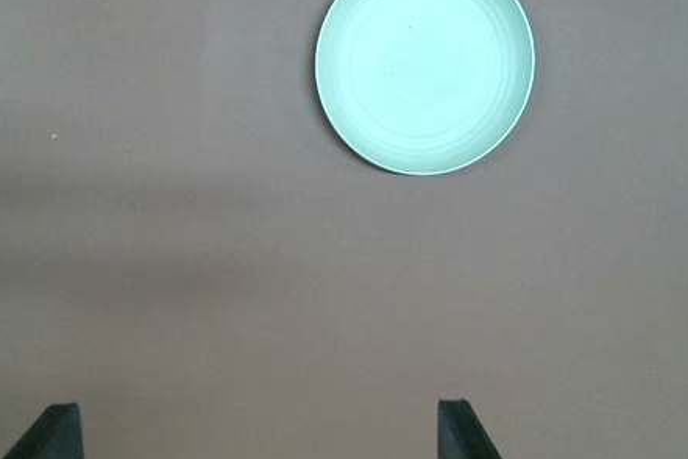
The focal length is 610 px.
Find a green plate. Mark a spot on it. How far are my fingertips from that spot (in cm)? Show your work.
Where the fingertips would meet: pixel (260, 412), depth ~ 16.4 cm
Green plate: pixel (425, 60), depth ~ 62.9 cm
Ahead = object depth - fingertip depth = 62.9 - 16.4 = 46.5 cm
Right of the fingertips ~ 14.1 cm
Down from the fingertips ~ -19.8 cm
Total distance = sqrt(ahead**2 + right**2 + down**2) = sqrt(46.5**2 + 14.1**2 + (-19.8)**2) = 52.5 cm
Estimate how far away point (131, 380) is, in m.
0.667
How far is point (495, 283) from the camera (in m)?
0.661
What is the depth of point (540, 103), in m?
0.638
